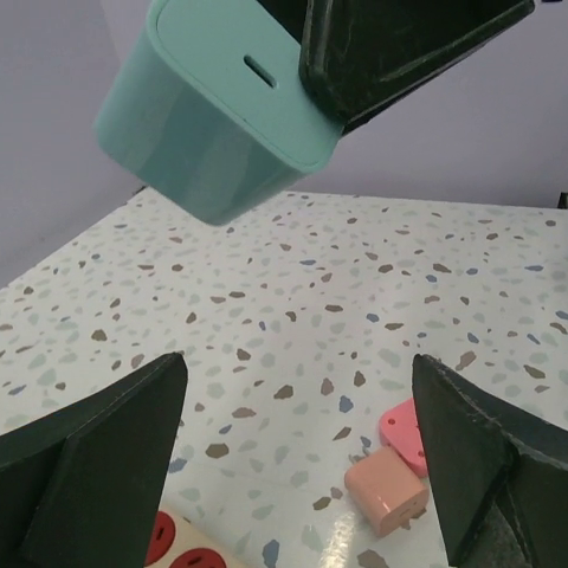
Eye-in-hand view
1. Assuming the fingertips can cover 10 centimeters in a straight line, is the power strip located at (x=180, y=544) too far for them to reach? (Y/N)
Y
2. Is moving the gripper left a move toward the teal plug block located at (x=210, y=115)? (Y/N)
Y
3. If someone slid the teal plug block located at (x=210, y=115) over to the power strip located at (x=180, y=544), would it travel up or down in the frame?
Down
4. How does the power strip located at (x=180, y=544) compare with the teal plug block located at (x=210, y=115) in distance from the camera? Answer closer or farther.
Farther
